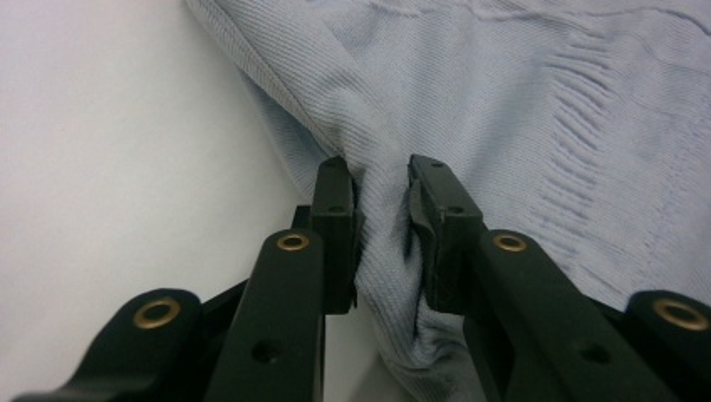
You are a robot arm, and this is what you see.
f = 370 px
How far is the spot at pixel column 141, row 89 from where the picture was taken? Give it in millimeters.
About 148 millimeters.
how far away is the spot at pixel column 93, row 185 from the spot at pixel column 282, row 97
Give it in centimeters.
About 7.5 centimeters.
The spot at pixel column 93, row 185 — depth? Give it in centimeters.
About 12.7 centimeters.
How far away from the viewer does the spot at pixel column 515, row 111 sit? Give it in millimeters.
About 139 millimeters.
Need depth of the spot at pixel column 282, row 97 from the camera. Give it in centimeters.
About 11.7 centimeters.
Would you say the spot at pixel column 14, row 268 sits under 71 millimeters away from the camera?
No.
